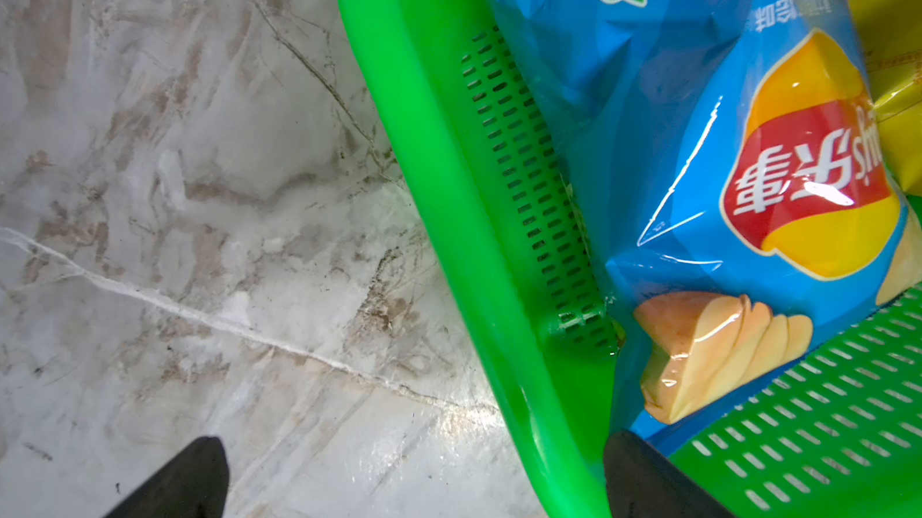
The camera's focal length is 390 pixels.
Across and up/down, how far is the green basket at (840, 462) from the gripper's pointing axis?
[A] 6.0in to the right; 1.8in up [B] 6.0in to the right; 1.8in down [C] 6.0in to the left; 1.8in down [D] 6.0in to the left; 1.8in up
[B] 6.0in to the right; 1.8in down
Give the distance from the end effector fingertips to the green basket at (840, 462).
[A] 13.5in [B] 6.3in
[B] 6.3in
